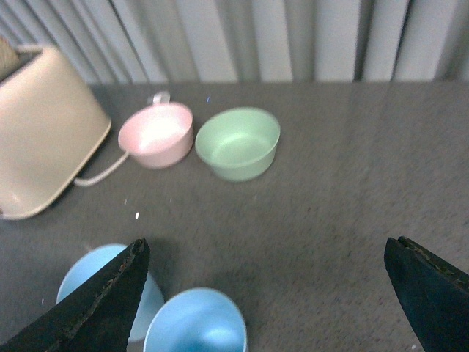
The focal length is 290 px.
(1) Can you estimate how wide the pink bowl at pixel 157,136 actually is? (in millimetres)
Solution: About 115 millimetres.
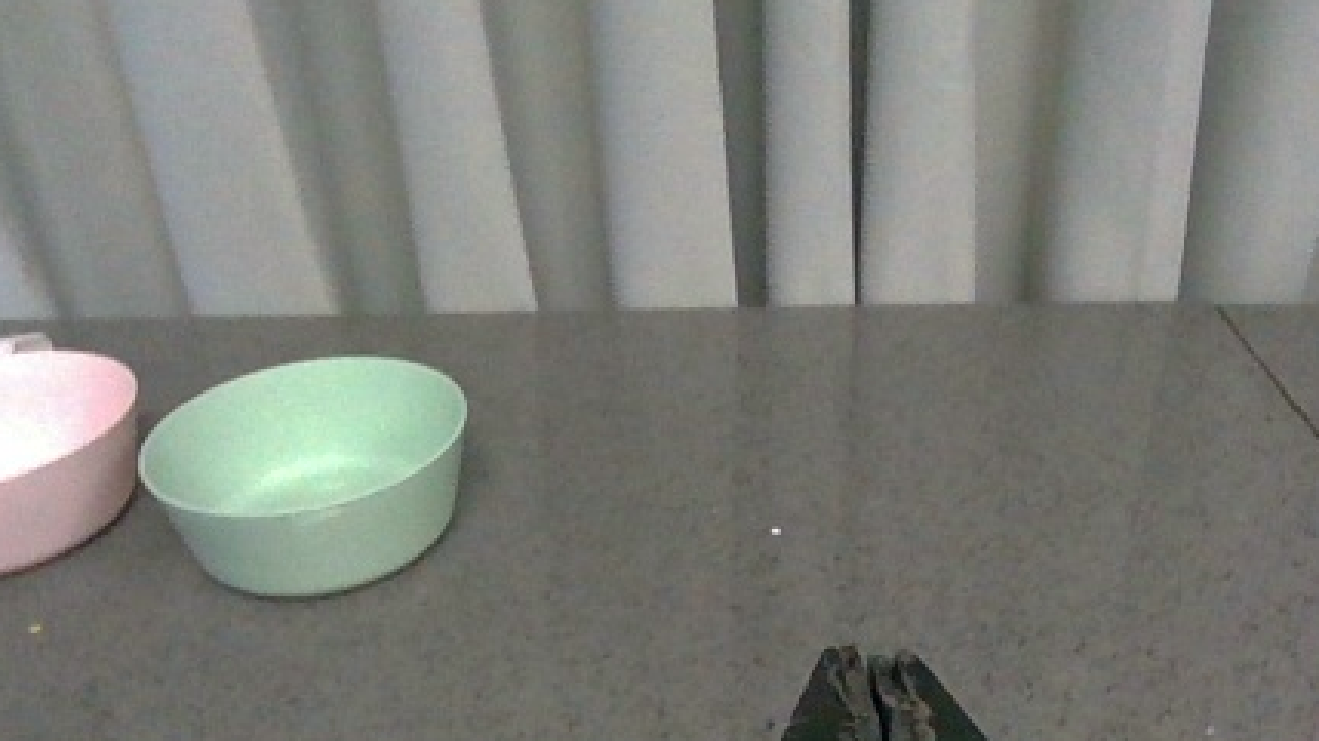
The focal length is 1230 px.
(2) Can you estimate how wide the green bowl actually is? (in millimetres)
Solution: About 109 millimetres.
